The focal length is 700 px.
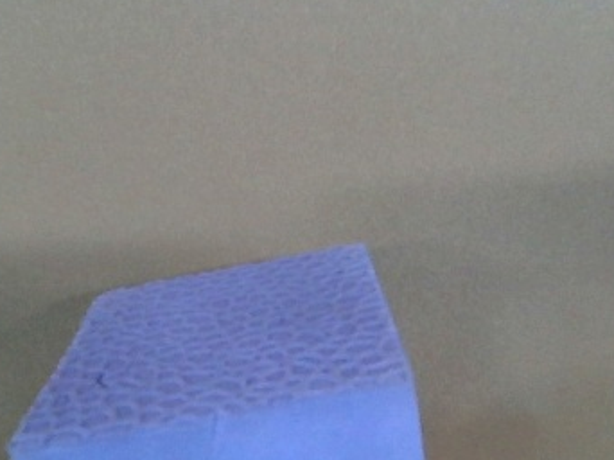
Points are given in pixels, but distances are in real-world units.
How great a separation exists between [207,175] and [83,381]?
0.069 m

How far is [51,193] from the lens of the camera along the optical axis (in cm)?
17.3

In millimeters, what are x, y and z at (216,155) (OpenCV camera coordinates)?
(-22, -18, 172)

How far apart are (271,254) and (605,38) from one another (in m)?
0.100

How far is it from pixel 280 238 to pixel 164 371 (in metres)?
0.066

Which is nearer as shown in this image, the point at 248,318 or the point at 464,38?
the point at 248,318

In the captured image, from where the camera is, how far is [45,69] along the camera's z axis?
166mm

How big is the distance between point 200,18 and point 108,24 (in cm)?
2.1

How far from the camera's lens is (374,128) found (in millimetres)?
175

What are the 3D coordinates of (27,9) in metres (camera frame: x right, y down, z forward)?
(-0.064, -0.050, 0.163)

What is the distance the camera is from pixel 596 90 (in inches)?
6.98

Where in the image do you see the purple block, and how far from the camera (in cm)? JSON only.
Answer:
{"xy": [228, 444], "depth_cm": 10.3}

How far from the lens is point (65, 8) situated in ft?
0.534

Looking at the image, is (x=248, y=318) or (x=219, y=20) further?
(x=219, y=20)

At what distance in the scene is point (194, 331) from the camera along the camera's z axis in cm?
13.4

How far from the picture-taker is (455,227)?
183 millimetres

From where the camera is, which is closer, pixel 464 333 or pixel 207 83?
pixel 207 83

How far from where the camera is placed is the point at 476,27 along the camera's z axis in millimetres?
172
